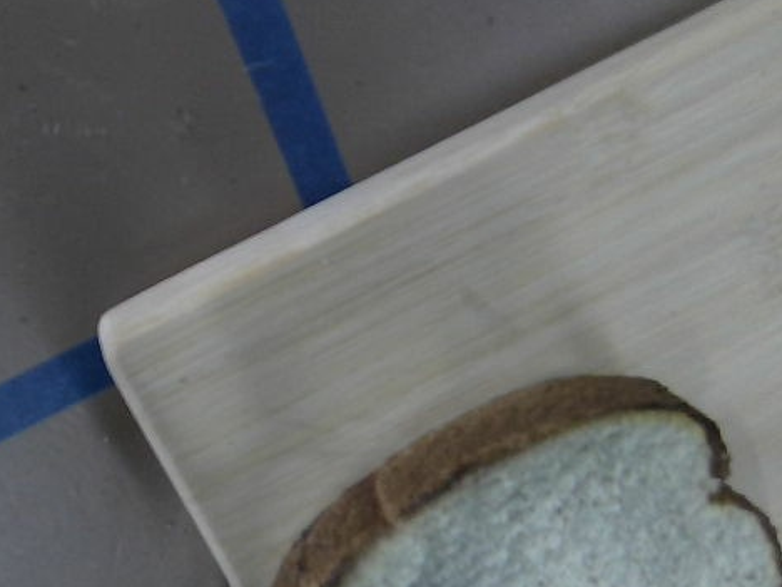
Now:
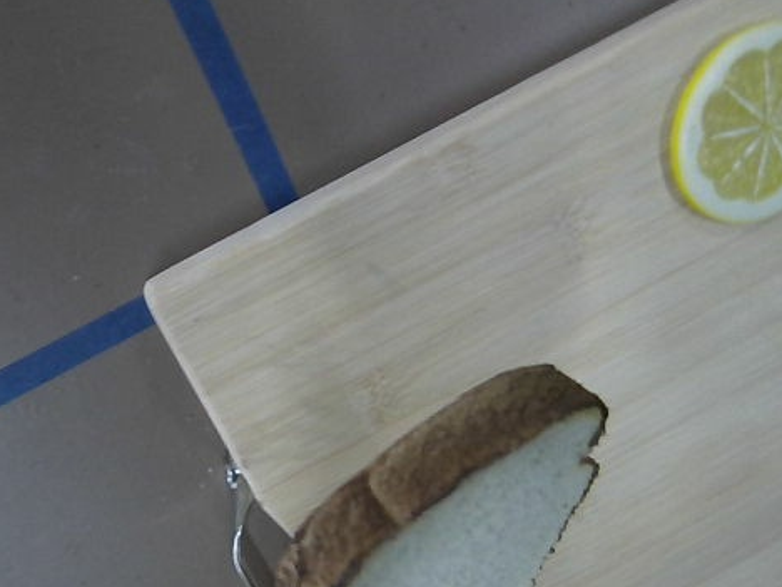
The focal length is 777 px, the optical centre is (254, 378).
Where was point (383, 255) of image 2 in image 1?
[490, 277]
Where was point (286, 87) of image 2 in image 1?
[339, 0]
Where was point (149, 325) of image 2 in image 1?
[107, 385]
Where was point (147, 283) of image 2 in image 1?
[104, 318]
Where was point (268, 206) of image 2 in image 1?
[304, 195]
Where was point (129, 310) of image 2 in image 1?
[76, 359]
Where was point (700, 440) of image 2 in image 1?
out of view
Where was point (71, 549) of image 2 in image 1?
out of view
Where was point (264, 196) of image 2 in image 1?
[299, 179]
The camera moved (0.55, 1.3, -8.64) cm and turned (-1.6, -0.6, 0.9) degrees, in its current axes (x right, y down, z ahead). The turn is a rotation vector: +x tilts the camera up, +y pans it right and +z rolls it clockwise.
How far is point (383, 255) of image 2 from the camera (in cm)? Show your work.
In image 1: (490, 277)
Lens distortion: small
Corrected for the turn = (490, 277) rotated by (1.6, 0.6, -0.9) degrees = (498, 251)
Shift in x = 498 − 383 = 115 px
Pixels from centre = 498 − 254 = 244 px
Depth = (focal length × move right − pixels from centre × move ahead) ÷ shift = (777 × 0.55 − 244 × (-8.64)) ÷ 115 = (427.35 − (-2108.16)) ÷ 115 = 2535.51 ÷ 115 = 22.0 cm
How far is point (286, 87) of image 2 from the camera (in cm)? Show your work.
In image 1: (339, 0)
Lens distortion: small
Corrected for the turn = (339, 0) rotated by (1.6, 0.6, -0.9) degrees = (342, -29)
Shift in y = -29 − 87 = -116 px
Pixels from centre = -29 − 378 = -407 px
Depth = (focal length × move down − pixels from centre × move ahead) ÷ shift = (777 × 1.3 − (-407) × (-8.64)) ÷ (-116) = (1010.1 − 3516.48) ÷ (-116) = -2506.38 ÷ (-116) = 21.6 cm
